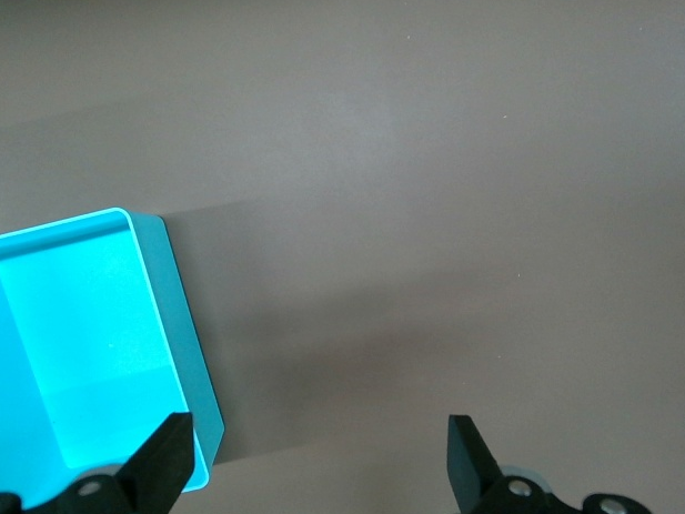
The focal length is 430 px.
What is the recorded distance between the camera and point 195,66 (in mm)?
515

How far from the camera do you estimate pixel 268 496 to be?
1.922 ft

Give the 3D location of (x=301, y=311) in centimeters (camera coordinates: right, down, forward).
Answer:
(-5.2, 7.0, 55.2)

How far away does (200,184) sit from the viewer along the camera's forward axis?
53.3 centimetres

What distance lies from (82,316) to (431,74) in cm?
53.4

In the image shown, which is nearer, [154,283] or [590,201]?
[154,283]

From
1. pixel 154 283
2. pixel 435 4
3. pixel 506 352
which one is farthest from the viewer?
pixel 506 352

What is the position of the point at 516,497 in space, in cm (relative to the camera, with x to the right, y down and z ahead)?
(4.1, 5.6, 9.9)

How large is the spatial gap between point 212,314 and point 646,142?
58.7 cm

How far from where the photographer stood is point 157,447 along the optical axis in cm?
12.4

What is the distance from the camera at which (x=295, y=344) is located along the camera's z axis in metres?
0.56

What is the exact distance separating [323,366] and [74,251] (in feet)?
1.14

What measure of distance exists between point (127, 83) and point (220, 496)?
1.799 ft

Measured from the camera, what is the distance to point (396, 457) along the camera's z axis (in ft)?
1.90

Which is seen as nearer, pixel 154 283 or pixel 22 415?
pixel 154 283

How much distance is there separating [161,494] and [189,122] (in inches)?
18.89

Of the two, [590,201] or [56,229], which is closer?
[56,229]

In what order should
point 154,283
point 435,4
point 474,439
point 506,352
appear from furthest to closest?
point 506,352, point 435,4, point 154,283, point 474,439

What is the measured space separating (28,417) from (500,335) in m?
0.61

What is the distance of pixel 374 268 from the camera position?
0.55m

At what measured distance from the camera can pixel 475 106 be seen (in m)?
0.52

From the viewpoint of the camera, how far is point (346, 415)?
570 mm

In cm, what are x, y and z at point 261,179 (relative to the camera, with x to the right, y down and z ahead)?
(-9.9, -9.5, 53.2)
